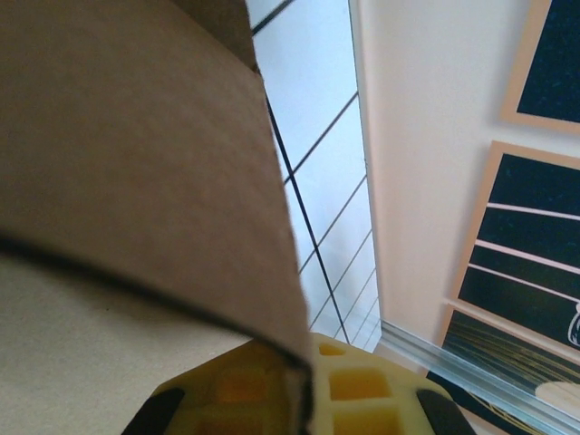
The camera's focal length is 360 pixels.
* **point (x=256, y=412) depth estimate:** 58 millimeters.
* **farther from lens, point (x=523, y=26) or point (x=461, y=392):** Point (x=461, y=392).
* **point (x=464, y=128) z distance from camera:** 310 millimeters.
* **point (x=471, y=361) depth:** 700 millimeters.
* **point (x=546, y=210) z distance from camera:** 328 millimeters.
